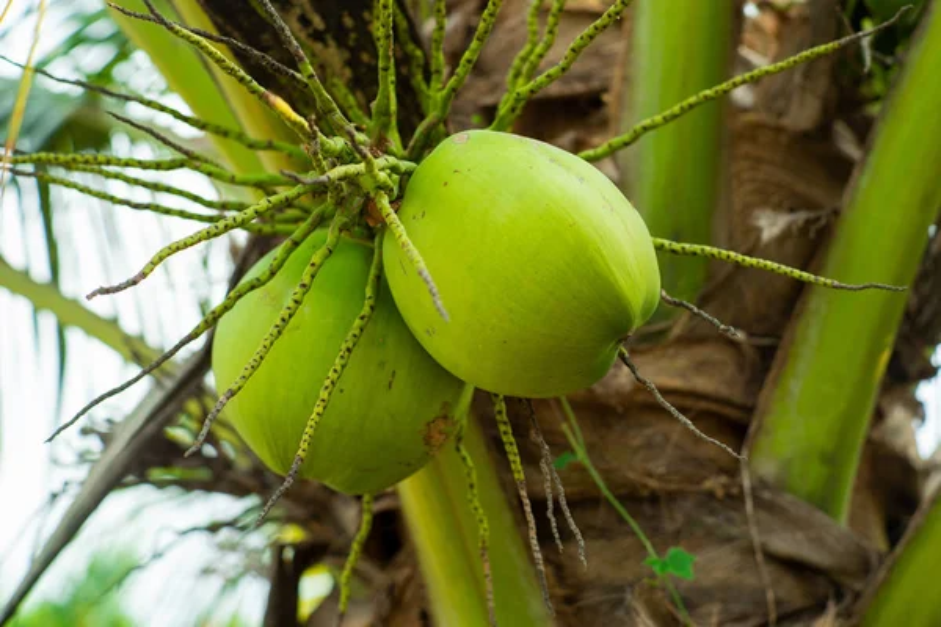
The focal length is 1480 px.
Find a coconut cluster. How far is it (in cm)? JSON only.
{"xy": [493, 287], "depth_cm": 100.6}
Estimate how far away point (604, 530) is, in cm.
149.0
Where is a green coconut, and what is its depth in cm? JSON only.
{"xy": [521, 265], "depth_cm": 100.5}
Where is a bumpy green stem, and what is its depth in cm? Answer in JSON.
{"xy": [723, 90], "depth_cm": 112.4}
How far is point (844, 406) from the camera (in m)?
1.506
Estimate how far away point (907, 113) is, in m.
1.502
